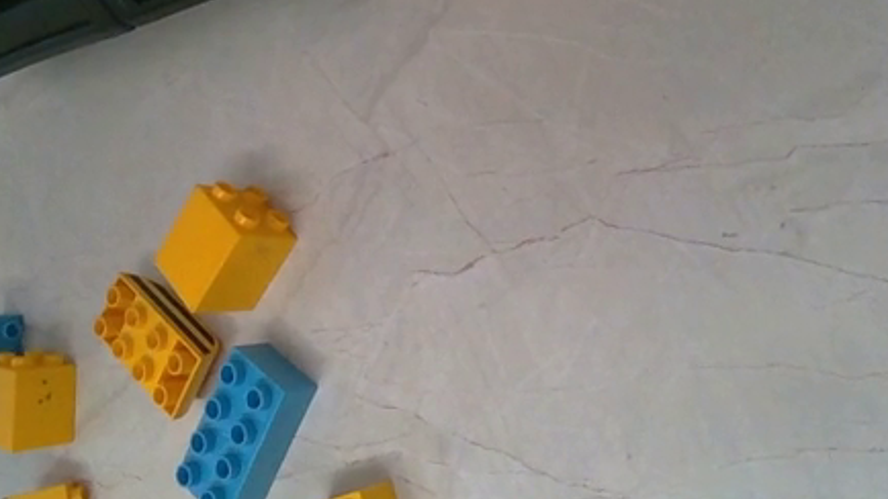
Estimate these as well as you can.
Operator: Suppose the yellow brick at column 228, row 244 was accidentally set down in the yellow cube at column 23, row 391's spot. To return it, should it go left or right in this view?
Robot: Right
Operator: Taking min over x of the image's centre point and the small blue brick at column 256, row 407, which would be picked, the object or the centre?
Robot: The object
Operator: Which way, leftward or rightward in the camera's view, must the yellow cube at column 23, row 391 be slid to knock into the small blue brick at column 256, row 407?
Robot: Rightward
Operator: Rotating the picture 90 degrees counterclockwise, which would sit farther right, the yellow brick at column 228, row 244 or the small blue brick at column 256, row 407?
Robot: The small blue brick
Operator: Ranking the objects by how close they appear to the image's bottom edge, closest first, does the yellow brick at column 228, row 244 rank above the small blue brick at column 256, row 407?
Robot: No
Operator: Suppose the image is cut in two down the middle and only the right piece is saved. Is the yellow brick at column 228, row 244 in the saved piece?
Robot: No
